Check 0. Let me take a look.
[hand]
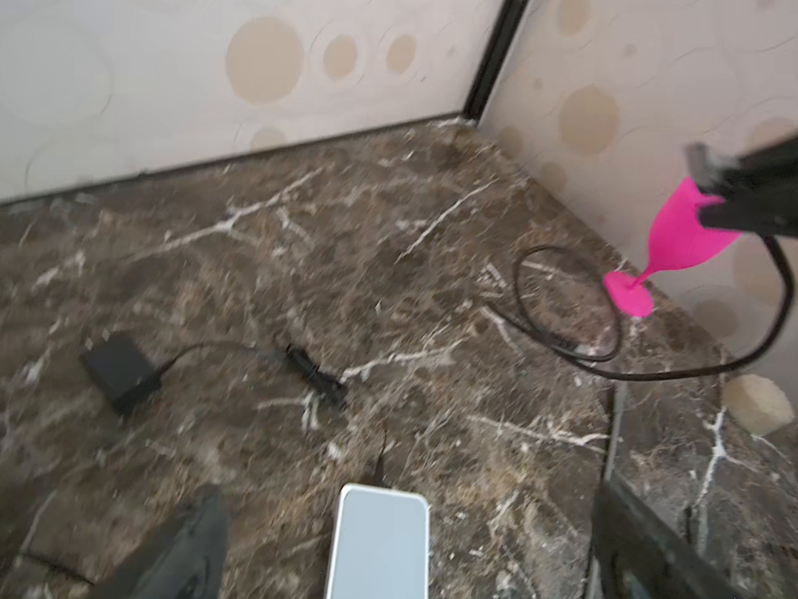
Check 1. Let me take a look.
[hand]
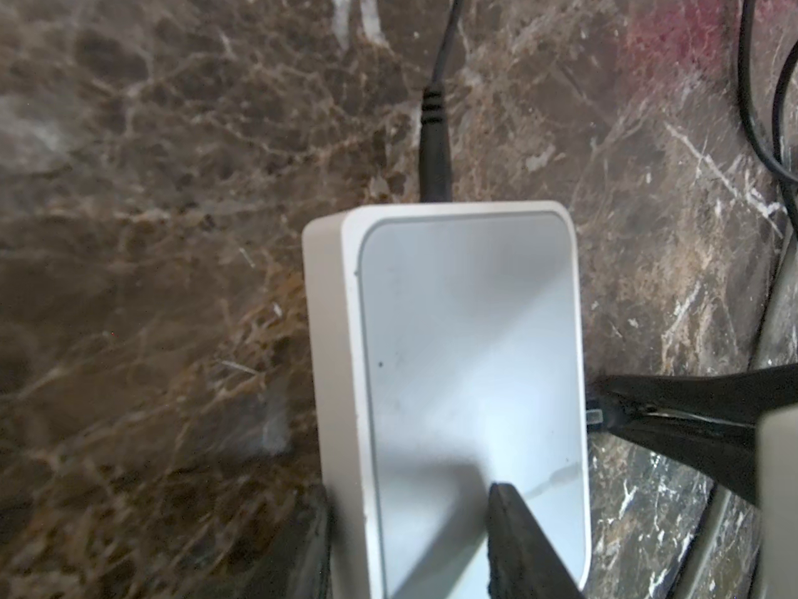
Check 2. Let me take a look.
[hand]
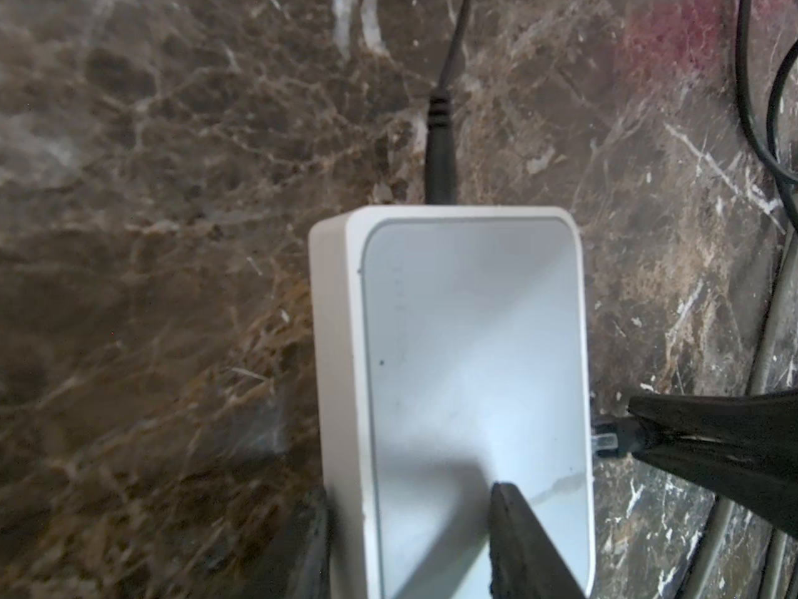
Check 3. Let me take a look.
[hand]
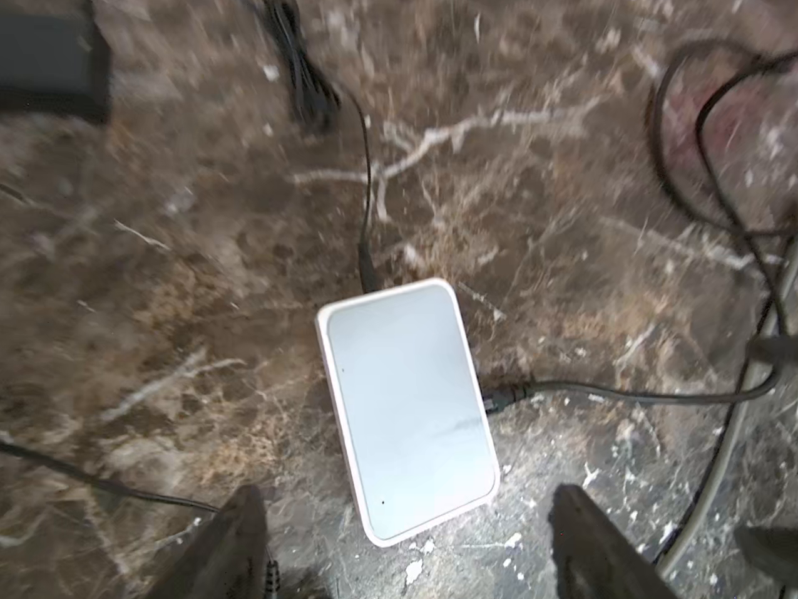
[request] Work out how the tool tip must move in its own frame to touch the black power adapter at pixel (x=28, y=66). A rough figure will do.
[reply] 16 cm left, 8 cm up, 13 cm forward.
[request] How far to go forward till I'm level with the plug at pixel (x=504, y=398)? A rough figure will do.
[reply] ~11 cm.
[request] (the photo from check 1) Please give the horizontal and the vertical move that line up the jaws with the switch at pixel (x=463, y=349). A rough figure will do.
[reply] 1 cm right, 3 cm up.
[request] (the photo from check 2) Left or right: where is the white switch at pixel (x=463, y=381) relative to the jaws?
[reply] Right.
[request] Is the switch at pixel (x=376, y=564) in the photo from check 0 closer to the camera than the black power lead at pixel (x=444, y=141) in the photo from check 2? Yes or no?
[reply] No.
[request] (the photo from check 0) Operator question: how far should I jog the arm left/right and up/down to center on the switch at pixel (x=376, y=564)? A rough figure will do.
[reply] 2 cm left, 22 cm down.
